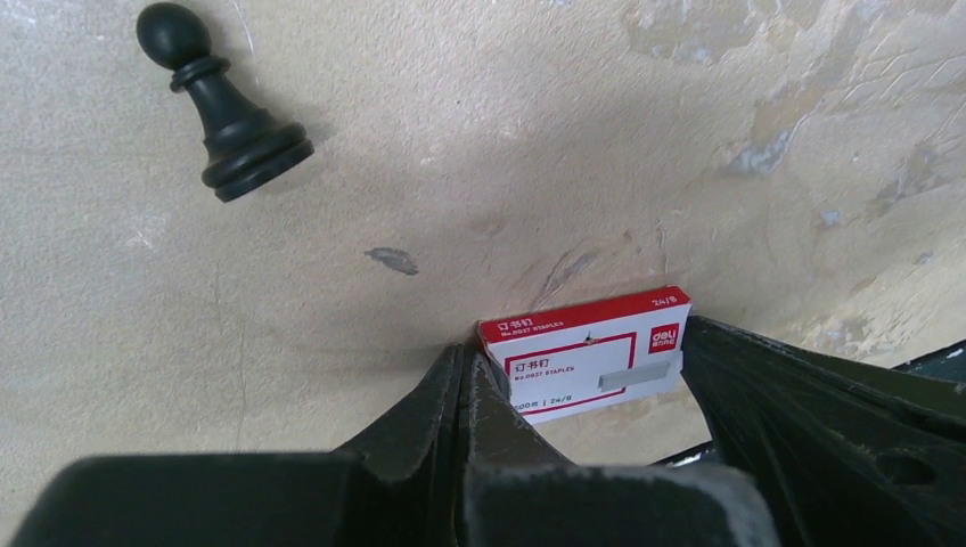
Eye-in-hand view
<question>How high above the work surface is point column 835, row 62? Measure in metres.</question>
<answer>0.000 m</answer>
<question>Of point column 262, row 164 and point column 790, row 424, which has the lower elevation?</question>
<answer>point column 262, row 164</answer>
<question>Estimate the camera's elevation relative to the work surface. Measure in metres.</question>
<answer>0.111 m</answer>
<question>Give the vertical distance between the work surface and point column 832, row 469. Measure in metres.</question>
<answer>0.071 m</answer>
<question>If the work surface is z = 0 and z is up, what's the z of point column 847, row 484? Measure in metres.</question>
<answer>0.075 m</answer>
